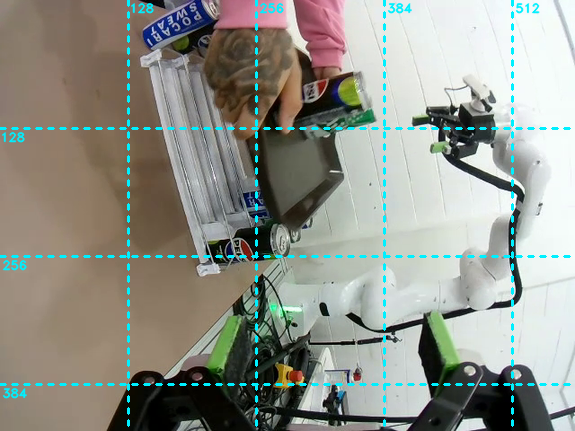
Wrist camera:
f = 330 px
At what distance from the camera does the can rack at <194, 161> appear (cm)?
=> 54.2
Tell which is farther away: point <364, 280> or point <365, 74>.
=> point <365, 74>
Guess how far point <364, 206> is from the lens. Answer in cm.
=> 205.5
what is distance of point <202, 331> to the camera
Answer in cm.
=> 51.3
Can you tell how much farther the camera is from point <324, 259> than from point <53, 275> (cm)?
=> 195.5
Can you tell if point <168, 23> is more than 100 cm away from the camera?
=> No
